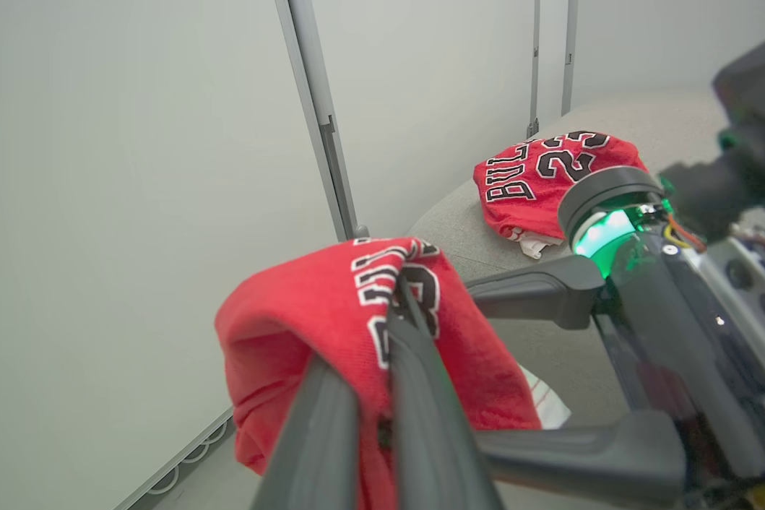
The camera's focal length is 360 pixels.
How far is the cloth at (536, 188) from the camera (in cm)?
43.6
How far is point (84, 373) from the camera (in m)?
0.475
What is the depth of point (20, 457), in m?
0.432
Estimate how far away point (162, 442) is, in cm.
57.8
